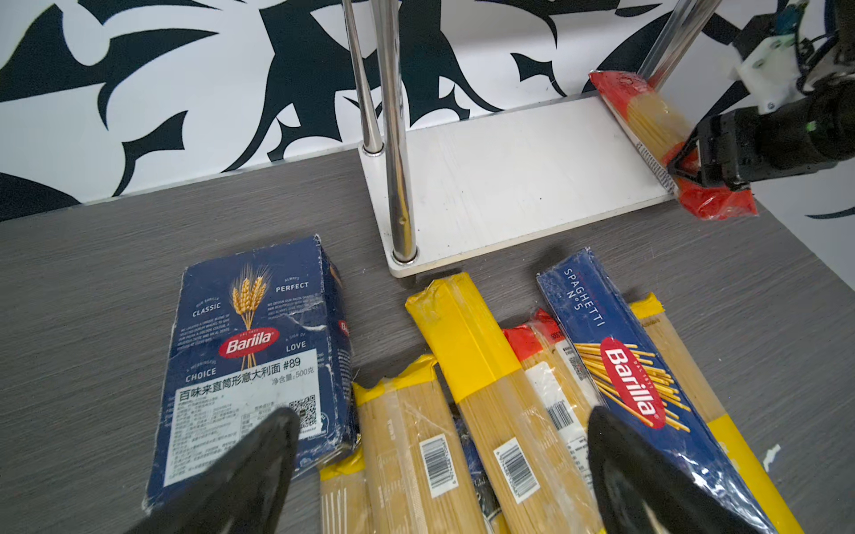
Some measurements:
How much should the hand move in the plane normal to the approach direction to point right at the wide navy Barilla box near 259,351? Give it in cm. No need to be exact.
left: 16 cm; down: 10 cm
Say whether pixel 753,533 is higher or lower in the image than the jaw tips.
lower
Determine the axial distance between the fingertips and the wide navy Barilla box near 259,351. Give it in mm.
approx. 143 mm
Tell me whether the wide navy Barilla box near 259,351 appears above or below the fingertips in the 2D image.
above
